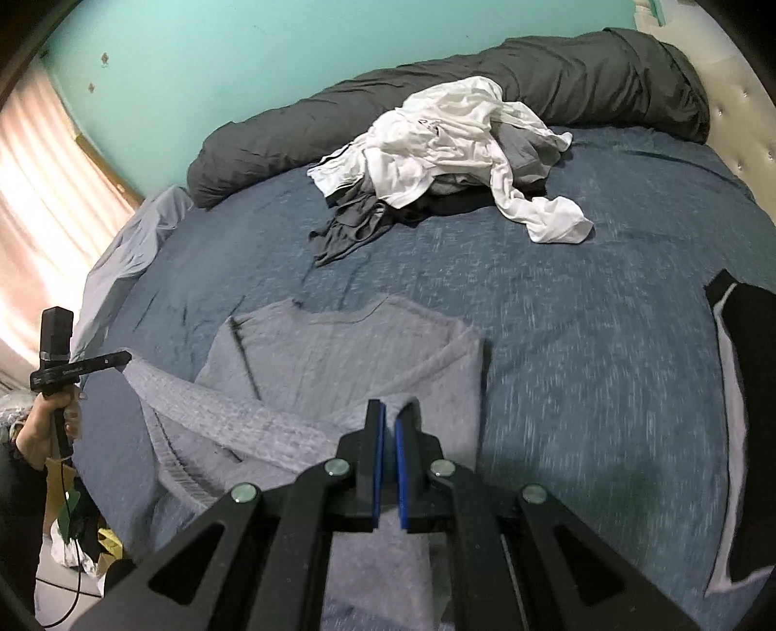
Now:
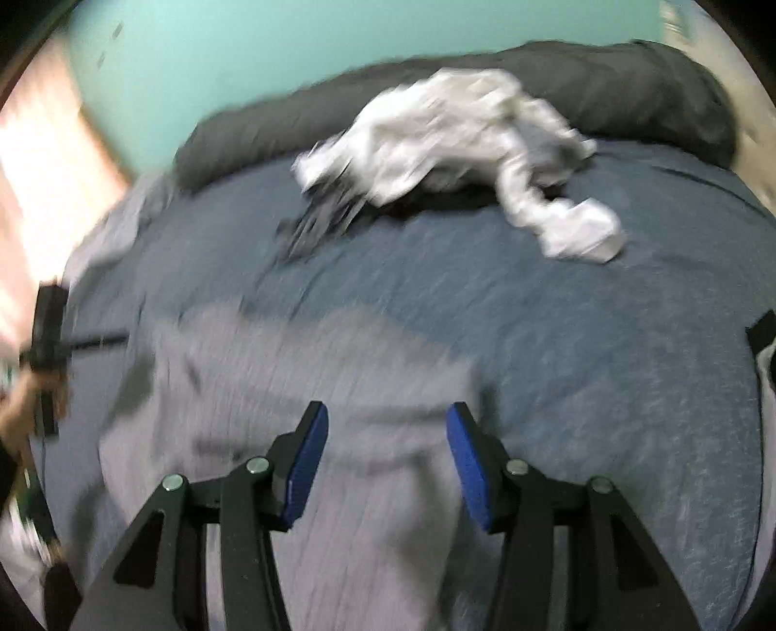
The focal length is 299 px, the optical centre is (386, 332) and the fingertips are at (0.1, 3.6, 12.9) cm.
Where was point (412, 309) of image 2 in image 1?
[433, 291]
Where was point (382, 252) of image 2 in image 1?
[404, 248]
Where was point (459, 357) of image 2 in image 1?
[470, 323]
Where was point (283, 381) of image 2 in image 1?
[340, 355]
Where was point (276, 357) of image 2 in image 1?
[331, 337]
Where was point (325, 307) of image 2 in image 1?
[366, 295]
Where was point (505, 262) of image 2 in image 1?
[500, 249]
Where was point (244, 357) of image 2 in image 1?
[304, 341]
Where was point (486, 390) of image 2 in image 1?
[491, 344]
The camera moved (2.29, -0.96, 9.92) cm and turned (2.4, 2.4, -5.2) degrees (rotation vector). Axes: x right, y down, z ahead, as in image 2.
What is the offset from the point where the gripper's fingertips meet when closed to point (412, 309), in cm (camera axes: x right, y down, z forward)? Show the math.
In image 1: (433, 291)
Lens distortion: too large to triangulate
Estimated depth ≈ 29.0 cm
Right of the camera = (x - centre x) * depth / focal length = (412 - 386) * 29.0 / 299 = 2.5 cm
Down from the camera = (y - centre y) * depth / focal length = (309 - 332) * 29.0 / 299 = -2.2 cm
Offset = (right, down, depth) - fingertips = (2.5, -2.2, 29.0) - (0.1, 3.6, 12.9) = (2.4, -5.8, 16.1) cm
Would the fingertips close on that exact spot? no
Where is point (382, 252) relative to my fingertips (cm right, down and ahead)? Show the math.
In image 1: (404, 248)
Lens distortion: small
With the camera's turn undone = (404, 248) rotated by (-2.4, -2.4, 5.2) degrees = (398, 263)
Disparity in x = 398 - 382 = 16 px
Pixels from centre = 398 - 386 = 12 px
Depth = (focal length * move right - pixels from centre * move ahead) / disparity = (299 * 2.29 - 12 * 9.92) / 16 = (684.71 - 119.04) / 16 = 565.67 / 16 = 35.4 cm
Right of the camera ≈ -0.5 cm
Down from the camera ≈ -9.7 cm
Offset = (right, down, depth) - fingertips = (-0.5, -9.7, 35.4) - (0.1, 3.6, 12.9) = (-0.6, -13.3, 22.5) cm
Would the fingertips close on that exact spot? no
